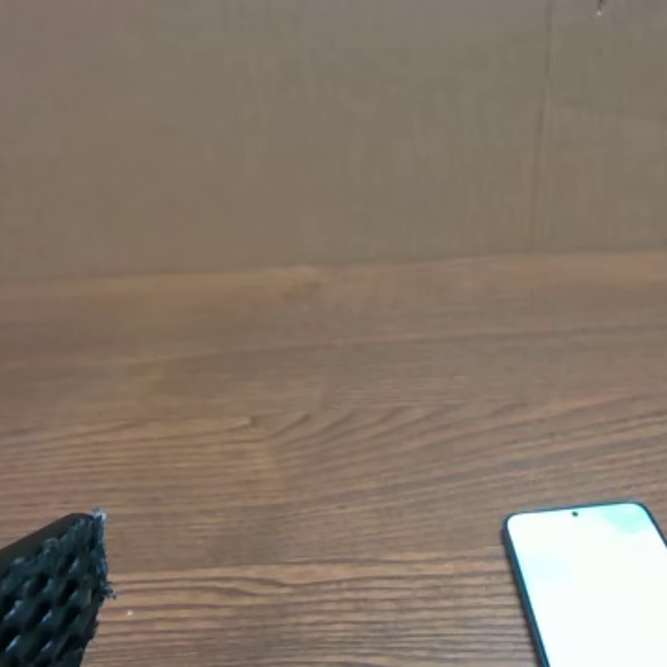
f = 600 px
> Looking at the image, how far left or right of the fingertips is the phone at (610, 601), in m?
right 0.096
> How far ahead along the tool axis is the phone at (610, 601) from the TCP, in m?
0.116
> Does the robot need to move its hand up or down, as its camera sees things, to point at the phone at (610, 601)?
down
